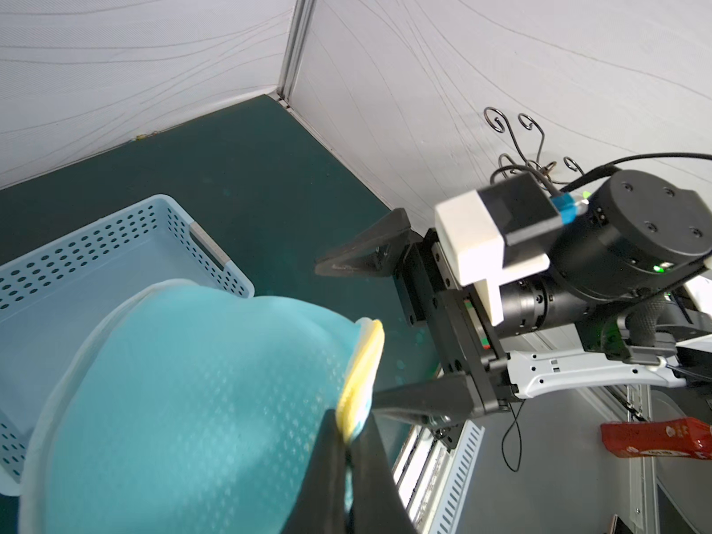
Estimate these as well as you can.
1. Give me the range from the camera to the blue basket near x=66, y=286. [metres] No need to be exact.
~0.41 metres
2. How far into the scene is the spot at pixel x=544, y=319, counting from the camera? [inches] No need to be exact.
~8 inches
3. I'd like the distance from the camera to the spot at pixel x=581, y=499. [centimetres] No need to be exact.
~63 centimetres
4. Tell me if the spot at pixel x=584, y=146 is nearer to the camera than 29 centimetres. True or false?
false
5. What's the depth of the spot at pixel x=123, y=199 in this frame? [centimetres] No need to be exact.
~50 centimetres
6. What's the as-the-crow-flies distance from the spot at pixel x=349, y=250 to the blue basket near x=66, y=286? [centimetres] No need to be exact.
~44 centimetres
